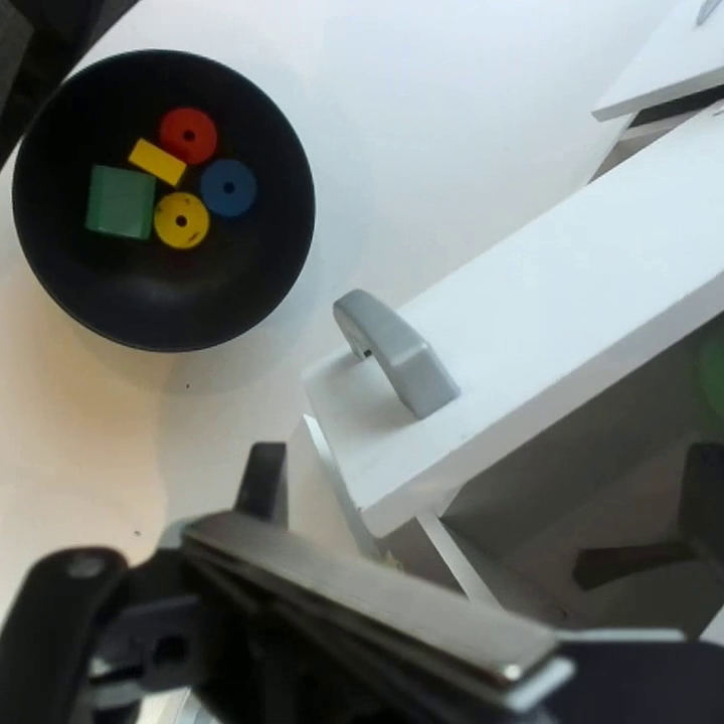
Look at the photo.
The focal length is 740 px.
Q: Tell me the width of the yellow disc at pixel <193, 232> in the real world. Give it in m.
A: 0.03 meters
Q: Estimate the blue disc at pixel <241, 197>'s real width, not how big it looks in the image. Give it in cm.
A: 4 centimeters
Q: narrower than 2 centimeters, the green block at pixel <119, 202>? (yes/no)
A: no
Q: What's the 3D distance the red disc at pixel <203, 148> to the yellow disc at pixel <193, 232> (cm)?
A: 5 centimeters
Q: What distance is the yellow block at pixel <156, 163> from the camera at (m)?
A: 0.45 meters
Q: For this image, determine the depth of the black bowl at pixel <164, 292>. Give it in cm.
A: 48 centimeters
